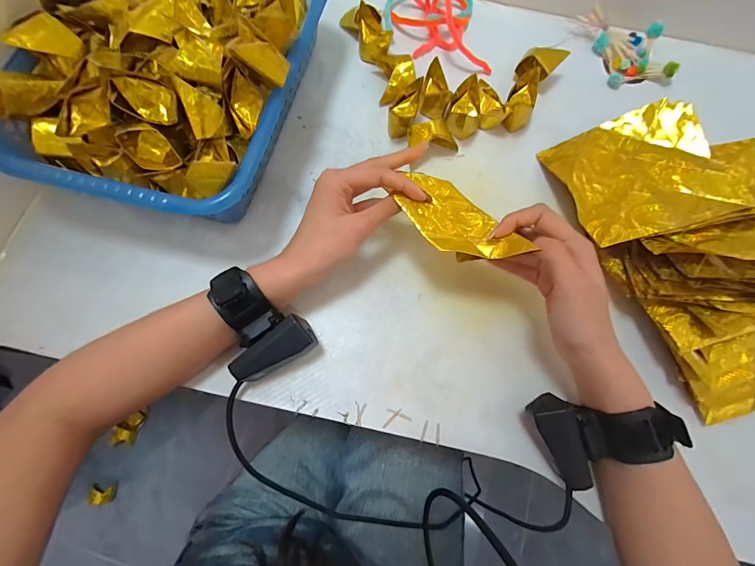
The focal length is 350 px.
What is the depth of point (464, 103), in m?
0.379
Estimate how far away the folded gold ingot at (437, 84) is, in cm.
39.8
